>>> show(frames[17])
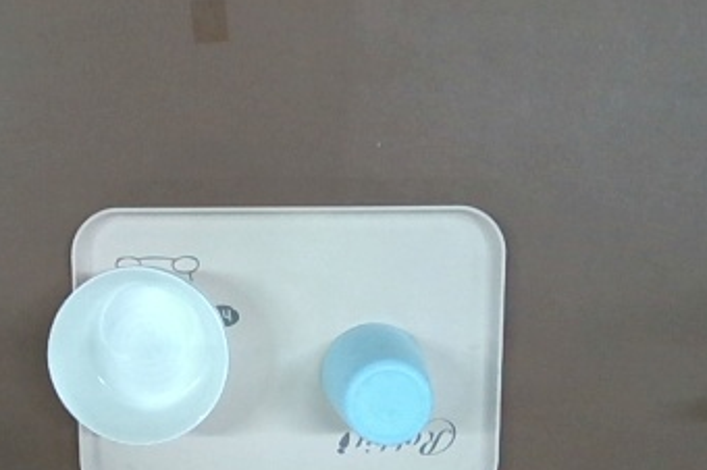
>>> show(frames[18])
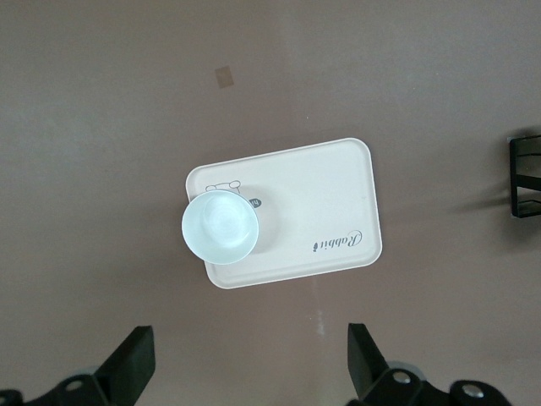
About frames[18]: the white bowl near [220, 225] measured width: 12 centimeters
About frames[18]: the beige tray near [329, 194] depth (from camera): 55 centimeters
